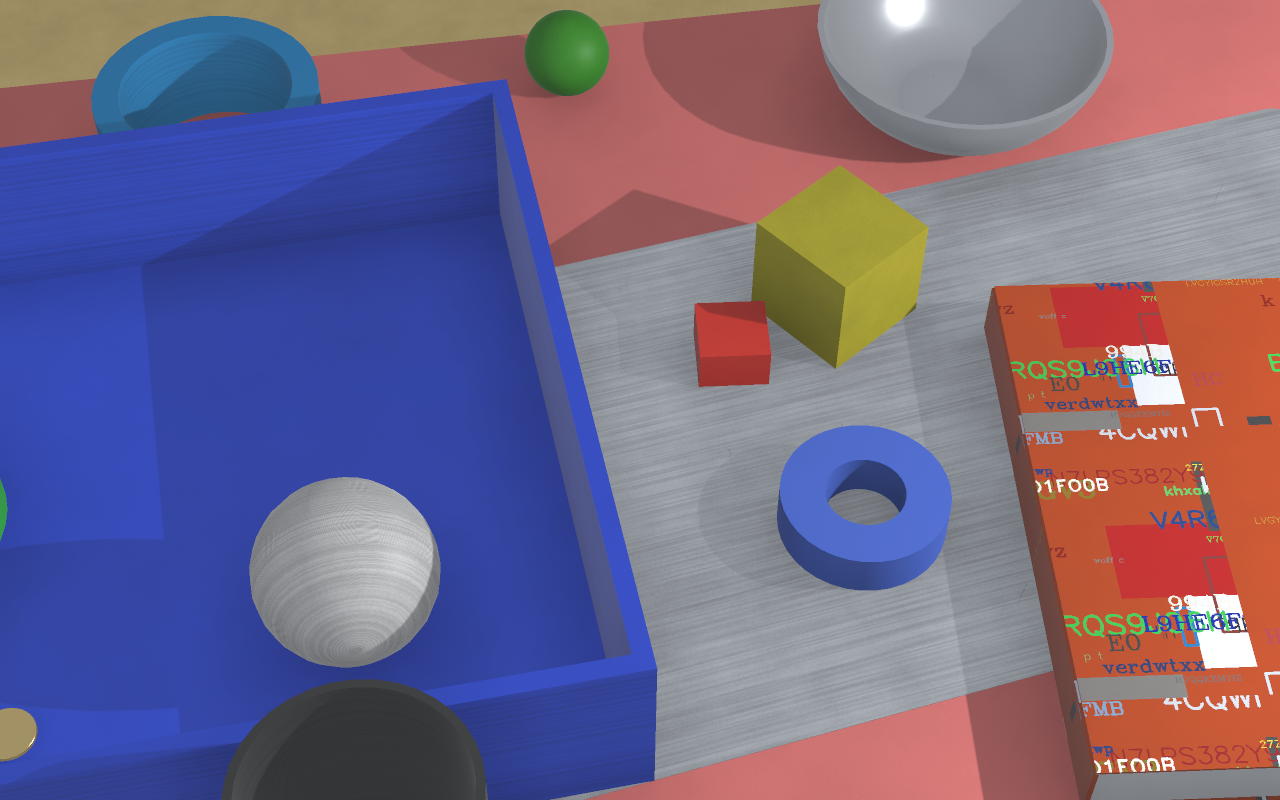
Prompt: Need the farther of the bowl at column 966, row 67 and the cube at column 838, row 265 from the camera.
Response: The bowl

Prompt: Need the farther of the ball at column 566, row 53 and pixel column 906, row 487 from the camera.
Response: The ball at column 566, row 53

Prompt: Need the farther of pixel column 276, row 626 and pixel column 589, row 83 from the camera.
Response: Pixel column 589, row 83

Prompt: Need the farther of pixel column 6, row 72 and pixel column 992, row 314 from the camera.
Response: Pixel column 6, row 72

